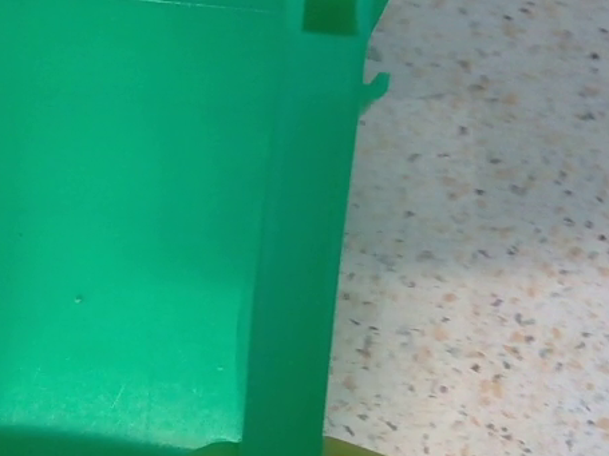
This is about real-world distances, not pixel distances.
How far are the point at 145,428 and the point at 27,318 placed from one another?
0.151 ft

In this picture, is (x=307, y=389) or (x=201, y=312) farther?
(x=201, y=312)

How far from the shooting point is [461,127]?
0.146m

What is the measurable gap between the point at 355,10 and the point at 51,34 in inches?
4.34

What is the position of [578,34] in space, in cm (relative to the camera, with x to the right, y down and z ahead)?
(7.2, -5.1, 14.7)

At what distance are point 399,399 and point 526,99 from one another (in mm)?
89

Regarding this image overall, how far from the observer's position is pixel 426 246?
14.7cm

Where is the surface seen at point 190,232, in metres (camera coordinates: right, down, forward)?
(-0.032, 0.001, 0.143)

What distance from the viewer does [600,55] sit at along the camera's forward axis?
5.81 inches

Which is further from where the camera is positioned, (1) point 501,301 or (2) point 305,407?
(1) point 501,301

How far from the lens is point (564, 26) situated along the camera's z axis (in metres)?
0.147

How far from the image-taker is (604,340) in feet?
0.488

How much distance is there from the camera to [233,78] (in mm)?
143

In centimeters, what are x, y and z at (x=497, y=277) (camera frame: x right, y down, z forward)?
(5.3, 1.4, 14.7)

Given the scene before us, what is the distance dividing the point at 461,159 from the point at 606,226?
0.044m

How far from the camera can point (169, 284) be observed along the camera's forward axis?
0.144 m

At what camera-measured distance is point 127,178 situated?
0.142 m

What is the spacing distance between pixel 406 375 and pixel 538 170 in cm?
6.6

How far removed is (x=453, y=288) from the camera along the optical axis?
14.7 centimetres

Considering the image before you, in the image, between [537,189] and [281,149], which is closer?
[281,149]

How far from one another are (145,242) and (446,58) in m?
0.095
